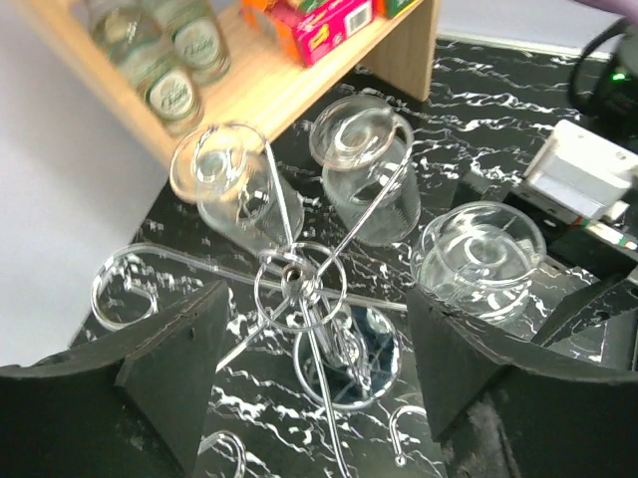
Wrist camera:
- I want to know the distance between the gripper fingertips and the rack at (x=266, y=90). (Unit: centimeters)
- 36 centimetres.
